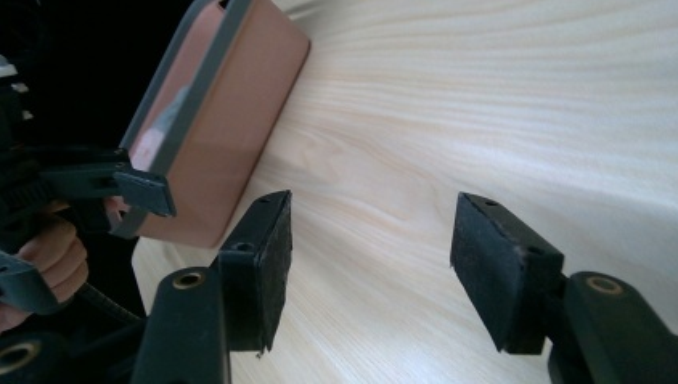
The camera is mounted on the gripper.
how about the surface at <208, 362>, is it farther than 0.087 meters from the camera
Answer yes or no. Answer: no
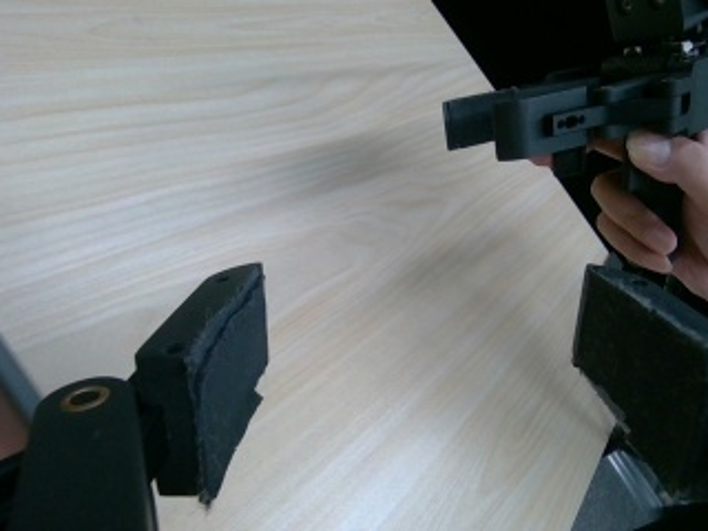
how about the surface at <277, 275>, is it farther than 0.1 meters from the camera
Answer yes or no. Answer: yes
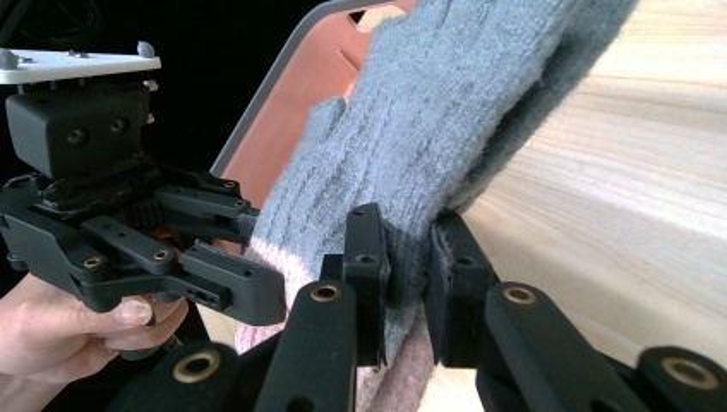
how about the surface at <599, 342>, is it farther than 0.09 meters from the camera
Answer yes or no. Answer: yes
